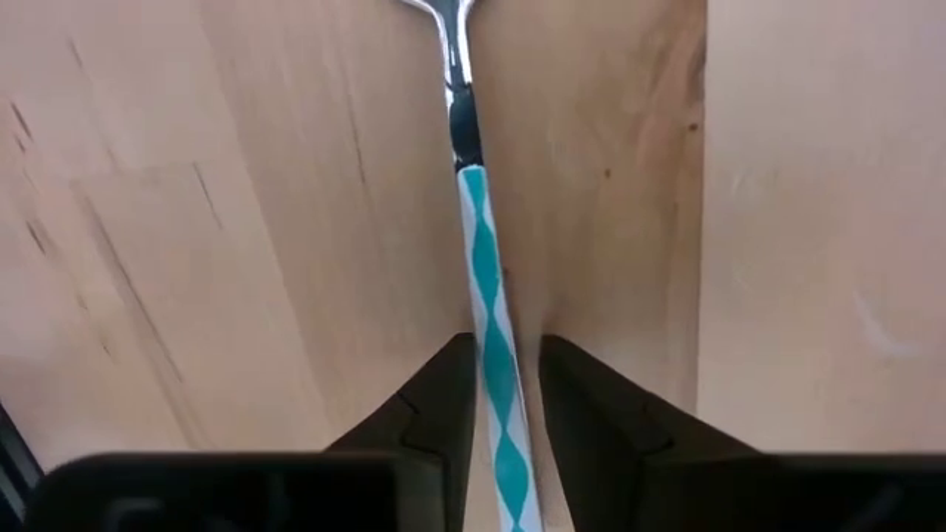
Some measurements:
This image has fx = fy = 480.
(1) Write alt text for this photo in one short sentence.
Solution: A metal utensil with a teal and white handle lies on a wooden surface between two black gripper fingers.
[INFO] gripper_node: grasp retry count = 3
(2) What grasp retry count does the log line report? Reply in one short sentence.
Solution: The log reports a grasp retry count of 3.
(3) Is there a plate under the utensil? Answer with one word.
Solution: No
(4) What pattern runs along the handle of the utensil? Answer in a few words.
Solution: A chain of teal diamonds on white
(5) By how much, and which way, is the point at (x=476, y=222) off to the side of the gripper? Give it in centimetres.
Solution: Left: 0.9 cm.
